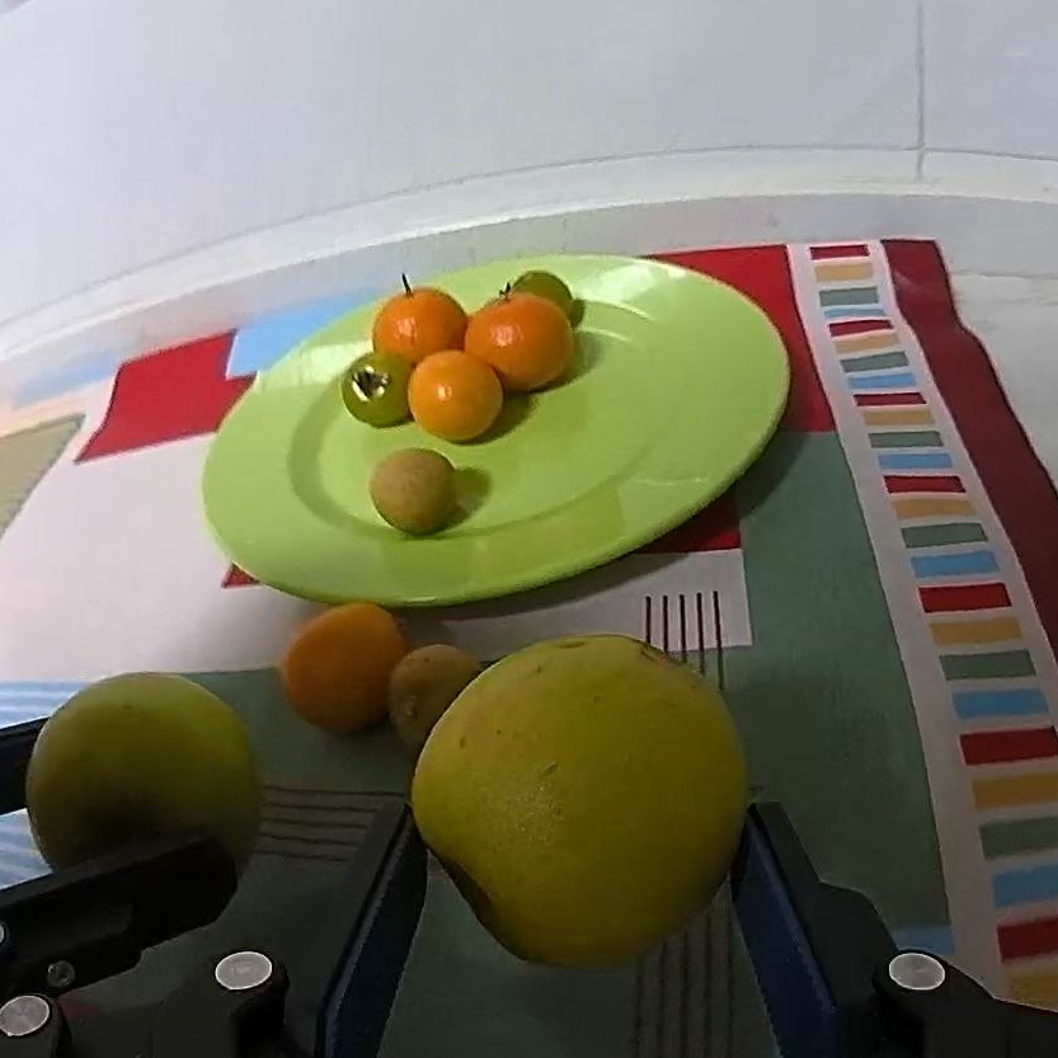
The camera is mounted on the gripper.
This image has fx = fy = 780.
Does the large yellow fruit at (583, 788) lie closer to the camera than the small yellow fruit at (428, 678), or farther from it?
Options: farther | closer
closer
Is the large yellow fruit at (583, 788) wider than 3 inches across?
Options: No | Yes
No
